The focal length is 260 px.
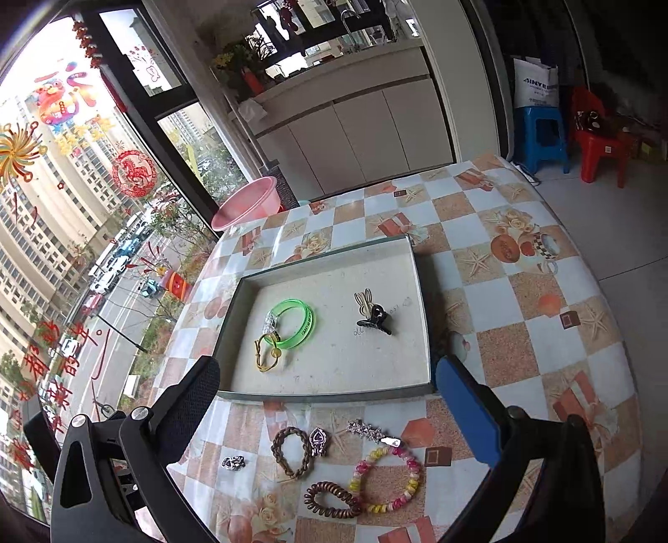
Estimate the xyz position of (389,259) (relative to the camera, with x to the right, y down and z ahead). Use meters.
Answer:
(0.092, -0.038, 0.368)

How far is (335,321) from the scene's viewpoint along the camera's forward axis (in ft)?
1.100

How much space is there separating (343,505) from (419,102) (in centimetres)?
158.3

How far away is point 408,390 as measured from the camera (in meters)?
0.218

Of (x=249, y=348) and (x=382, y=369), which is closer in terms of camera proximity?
(x=382, y=369)

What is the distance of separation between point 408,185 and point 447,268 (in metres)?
0.239

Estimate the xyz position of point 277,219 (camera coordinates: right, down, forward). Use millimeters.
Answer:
(-121, -161, 609)

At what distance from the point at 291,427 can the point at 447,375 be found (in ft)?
0.741

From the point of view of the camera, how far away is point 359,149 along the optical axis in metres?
1.373

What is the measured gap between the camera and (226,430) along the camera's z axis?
0.291 metres

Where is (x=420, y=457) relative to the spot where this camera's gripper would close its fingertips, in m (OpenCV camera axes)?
(0.087, 0.126, 0.062)

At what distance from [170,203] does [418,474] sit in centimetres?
137.0

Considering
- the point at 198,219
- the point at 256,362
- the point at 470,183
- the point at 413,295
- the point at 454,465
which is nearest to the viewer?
the point at 454,465

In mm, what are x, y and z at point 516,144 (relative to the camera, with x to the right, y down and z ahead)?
(1130, -841, 1048)

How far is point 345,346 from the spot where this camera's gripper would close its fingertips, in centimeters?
18.1

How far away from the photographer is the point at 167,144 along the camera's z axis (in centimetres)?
96.2

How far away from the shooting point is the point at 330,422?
0.253 m

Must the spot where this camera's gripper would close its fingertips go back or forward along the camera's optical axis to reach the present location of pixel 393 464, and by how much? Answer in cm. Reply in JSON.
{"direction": "forward", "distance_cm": 6.8}

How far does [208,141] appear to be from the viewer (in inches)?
51.53

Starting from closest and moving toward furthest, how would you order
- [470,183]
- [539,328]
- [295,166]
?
[539,328] < [470,183] < [295,166]

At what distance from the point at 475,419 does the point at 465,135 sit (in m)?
1.490

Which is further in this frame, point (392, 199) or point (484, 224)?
point (392, 199)

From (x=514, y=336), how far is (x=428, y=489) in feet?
0.589

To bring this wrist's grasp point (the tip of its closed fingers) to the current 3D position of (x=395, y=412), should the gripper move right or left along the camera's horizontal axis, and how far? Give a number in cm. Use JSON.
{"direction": "right", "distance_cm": 6.8}

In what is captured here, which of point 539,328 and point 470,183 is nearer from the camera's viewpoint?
point 539,328

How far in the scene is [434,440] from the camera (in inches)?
7.76

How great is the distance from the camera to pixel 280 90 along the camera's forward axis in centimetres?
109.7
